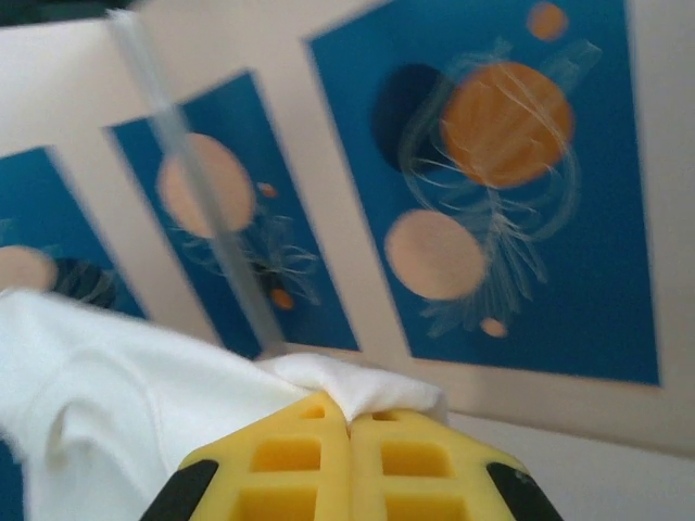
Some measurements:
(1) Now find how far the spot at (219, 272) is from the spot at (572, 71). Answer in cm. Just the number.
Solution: 79.8
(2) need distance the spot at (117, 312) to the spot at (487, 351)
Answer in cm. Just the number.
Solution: 69.7
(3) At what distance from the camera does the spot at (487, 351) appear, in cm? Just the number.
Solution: 75.3
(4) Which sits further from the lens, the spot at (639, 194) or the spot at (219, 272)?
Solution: spot at (219, 272)
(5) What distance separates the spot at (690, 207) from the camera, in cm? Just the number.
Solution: 48.5
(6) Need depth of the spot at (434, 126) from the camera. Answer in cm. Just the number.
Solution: 60.6
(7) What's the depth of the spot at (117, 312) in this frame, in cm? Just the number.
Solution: 82.0
